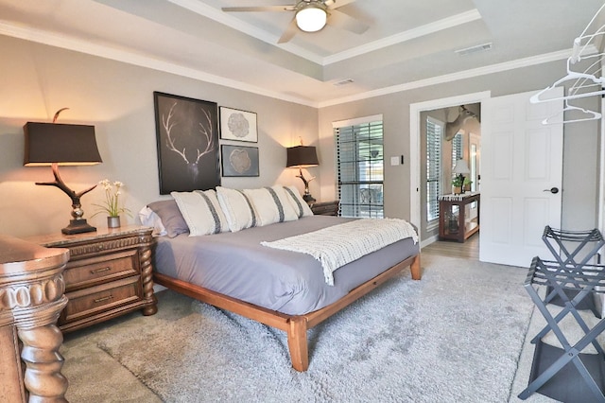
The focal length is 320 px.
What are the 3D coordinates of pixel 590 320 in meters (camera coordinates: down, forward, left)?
(0.88, 2.37, -2.13)

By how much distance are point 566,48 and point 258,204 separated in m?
3.52

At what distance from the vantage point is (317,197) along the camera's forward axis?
5.41 meters

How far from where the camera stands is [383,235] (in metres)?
2.74

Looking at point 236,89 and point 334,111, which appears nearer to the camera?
point 236,89

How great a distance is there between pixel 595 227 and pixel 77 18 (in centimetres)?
501

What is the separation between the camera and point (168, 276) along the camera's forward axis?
281 centimetres

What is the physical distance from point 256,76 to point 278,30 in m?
0.67

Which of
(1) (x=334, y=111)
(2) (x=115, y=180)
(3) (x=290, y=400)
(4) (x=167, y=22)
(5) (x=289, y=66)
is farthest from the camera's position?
(1) (x=334, y=111)

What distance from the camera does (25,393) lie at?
2.35ft

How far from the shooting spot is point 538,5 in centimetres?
239

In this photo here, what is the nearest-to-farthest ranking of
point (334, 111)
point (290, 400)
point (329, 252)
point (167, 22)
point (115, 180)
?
point (290, 400) → point (329, 252) → point (167, 22) → point (115, 180) → point (334, 111)

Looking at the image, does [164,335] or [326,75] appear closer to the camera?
[164,335]

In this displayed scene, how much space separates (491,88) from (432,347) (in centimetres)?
318

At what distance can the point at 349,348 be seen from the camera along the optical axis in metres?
2.09

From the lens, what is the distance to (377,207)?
5.07 metres

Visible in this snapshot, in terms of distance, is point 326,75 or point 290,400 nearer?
point 290,400

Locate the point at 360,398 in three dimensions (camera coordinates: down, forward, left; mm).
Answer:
(995, 1618, -293)

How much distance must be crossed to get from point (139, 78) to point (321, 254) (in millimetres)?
2557

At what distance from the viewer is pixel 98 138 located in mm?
2891

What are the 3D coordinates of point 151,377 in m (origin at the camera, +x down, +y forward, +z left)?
(1.01, 1.84, 0.86)

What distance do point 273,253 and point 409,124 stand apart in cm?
321

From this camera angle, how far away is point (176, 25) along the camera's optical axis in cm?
258
